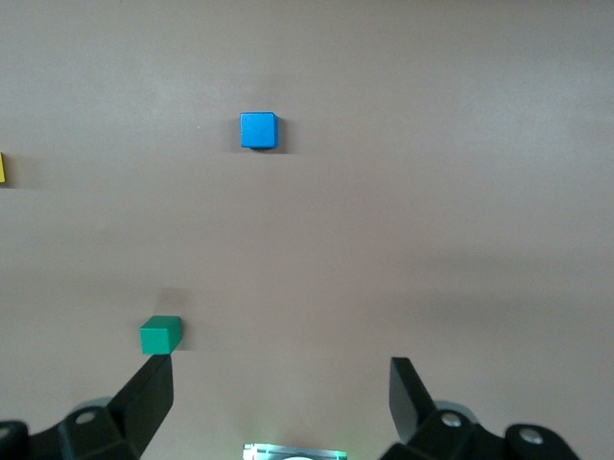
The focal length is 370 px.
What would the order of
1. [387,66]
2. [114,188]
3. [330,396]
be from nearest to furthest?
[387,66] < [114,188] < [330,396]

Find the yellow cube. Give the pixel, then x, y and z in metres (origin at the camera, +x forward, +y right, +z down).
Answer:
(0, 169), at (0.609, -0.512, -0.103)

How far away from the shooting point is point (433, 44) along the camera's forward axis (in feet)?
1.805

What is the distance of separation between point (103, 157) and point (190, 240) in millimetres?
195

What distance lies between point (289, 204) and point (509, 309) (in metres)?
0.416

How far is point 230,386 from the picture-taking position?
68.5 centimetres

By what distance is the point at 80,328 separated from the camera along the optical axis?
2.207 ft

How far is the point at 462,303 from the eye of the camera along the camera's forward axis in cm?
63.2

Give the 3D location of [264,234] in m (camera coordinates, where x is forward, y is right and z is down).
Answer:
(0.622, -0.075, 0.005)

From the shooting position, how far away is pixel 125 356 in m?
0.681

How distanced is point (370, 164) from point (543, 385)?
50.3 centimetres

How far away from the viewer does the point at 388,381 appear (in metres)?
0.668

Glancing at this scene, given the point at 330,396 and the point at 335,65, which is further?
the point at 330,396

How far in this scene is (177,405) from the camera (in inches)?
27.47

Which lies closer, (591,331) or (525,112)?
(525,112)

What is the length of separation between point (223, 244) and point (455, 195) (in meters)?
0.390

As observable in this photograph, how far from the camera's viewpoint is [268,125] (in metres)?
0.533

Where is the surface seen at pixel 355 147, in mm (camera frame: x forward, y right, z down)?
(587, 73, -133)

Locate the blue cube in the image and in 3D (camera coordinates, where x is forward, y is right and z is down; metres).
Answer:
(257, 130), at (0.535, -0.075, -0.145)
